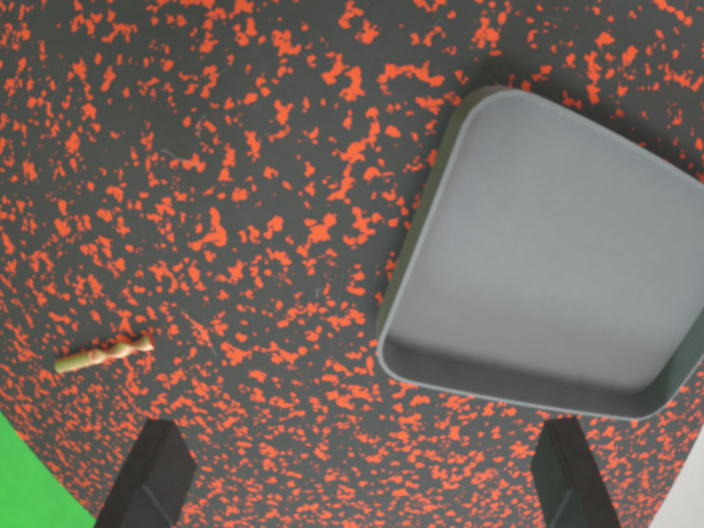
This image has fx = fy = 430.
(1) So how far away from us is point <15, 119> in this picture?
Solution: 16.3 centimetres
(2) Guess how far the tray @ <561, 265> is from the lens.
Solution: 18.2 centimetres
(3) Which is further off, point <625, 250> or point <520, 463>?
Solution: point <520, 463>
(4) When you look at this picture and think about how far things are from the camera, which would you say is nearer, point <356, 123> or point <94, 417>?
Solution: point <356, 123>
(5) Would you say point <100, 208> sits under 40 centimetres away from the camera? (Y/N)
Solution: Y
(6) Give an estimate of the distance between point <339, 493> and the tray @ <561, 265>.
Solution: 21.6 centimetres
